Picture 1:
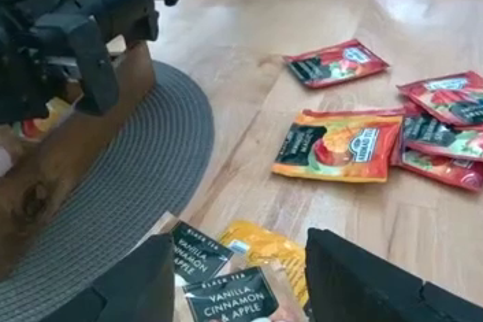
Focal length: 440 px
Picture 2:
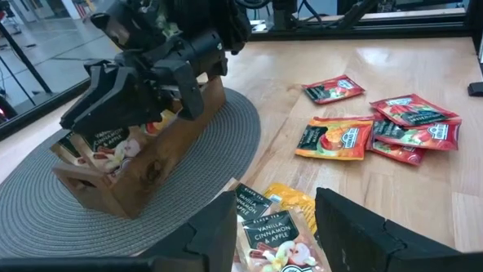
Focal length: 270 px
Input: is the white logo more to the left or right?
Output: Right.
